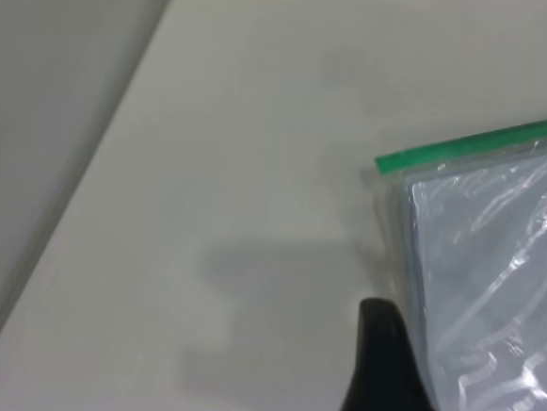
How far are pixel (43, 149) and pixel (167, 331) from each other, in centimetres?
12.9 cm
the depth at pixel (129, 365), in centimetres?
33.8 cm
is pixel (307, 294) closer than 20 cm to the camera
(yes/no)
No
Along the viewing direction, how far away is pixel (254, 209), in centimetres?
34.5 cm
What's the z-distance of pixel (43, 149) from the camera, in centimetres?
34.4 cm
